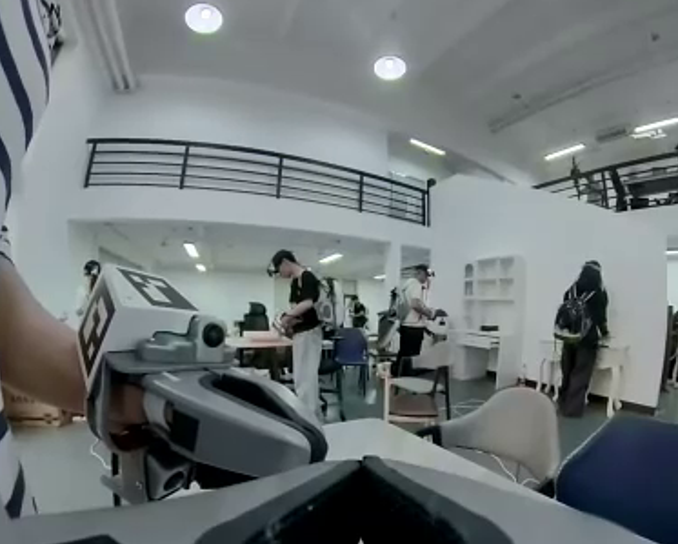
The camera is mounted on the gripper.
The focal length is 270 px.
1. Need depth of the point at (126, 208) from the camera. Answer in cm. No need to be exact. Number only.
360
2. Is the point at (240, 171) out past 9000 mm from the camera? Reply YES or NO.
NO.
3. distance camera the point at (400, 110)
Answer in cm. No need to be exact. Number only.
516
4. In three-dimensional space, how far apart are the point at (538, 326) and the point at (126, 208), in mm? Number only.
6096
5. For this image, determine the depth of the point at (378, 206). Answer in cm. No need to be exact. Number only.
510
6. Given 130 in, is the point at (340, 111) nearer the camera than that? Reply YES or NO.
NO.
